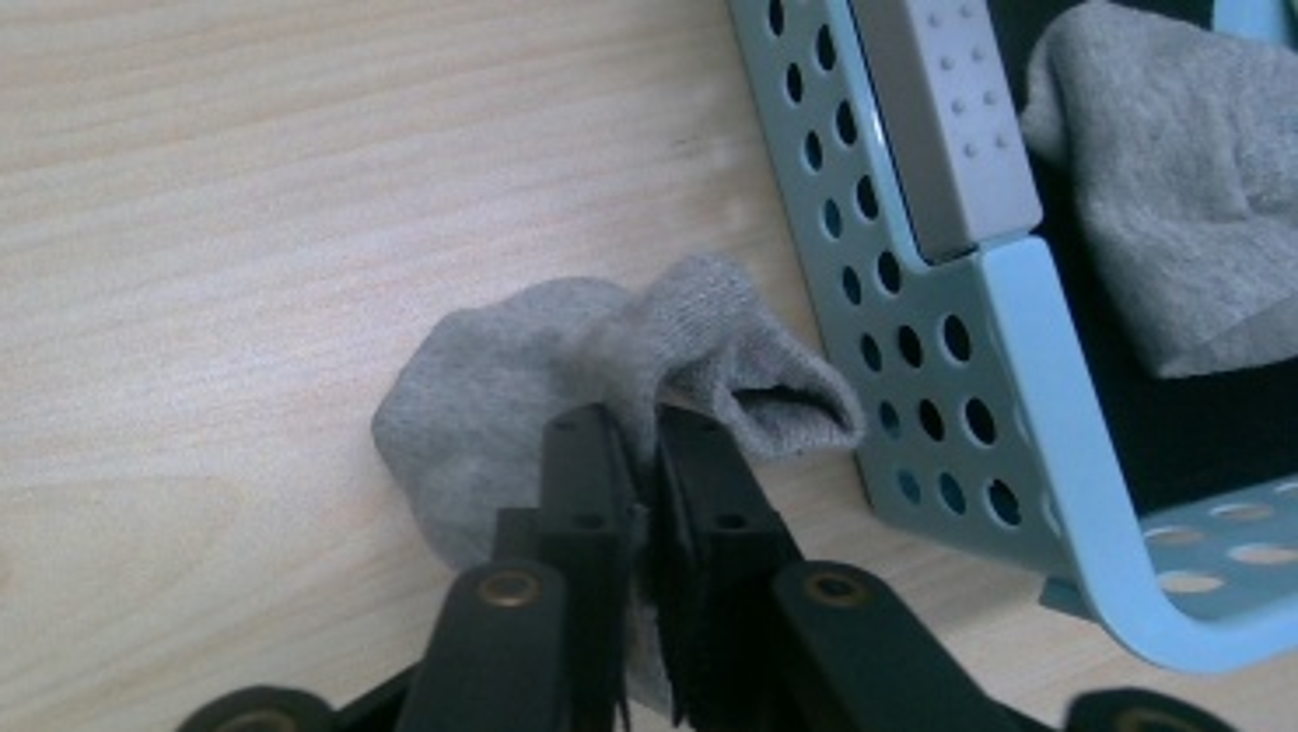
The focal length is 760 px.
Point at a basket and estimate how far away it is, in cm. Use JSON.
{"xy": [991, 474], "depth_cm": 13.3}
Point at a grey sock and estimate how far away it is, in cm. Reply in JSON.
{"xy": [1159, 113], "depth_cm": 15.9}
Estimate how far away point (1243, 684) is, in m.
0.201
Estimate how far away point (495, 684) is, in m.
0.059
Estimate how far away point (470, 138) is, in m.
0.173
